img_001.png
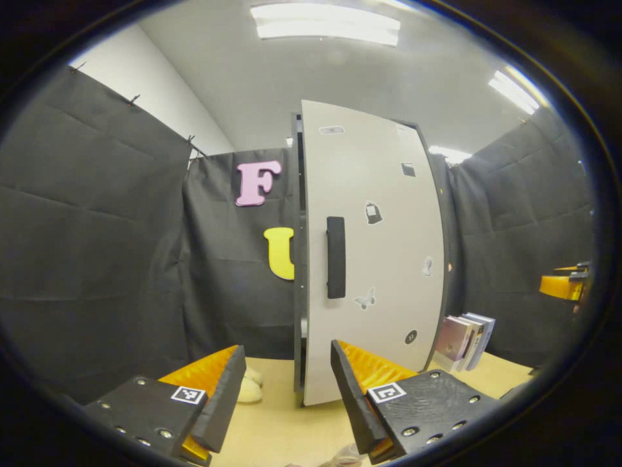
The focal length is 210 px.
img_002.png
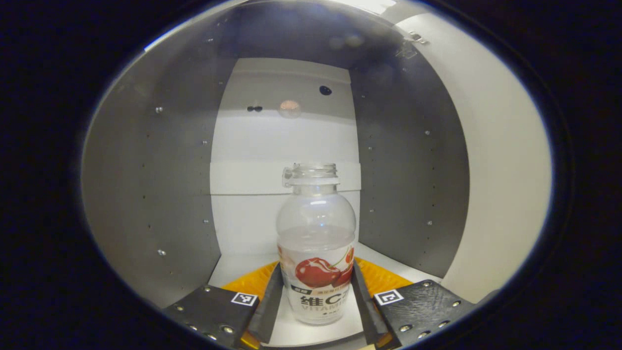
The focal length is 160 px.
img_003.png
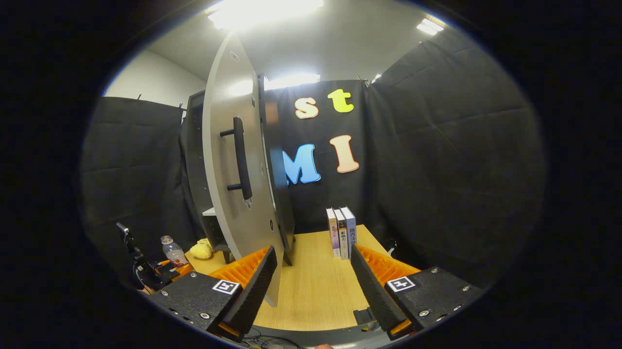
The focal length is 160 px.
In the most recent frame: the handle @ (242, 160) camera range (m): 0.222
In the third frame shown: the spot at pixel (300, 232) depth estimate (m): 1.029
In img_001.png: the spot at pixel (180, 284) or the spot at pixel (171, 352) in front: spot at pixel (171, 352)
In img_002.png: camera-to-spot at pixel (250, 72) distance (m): 0.305
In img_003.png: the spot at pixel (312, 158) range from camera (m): 1.015
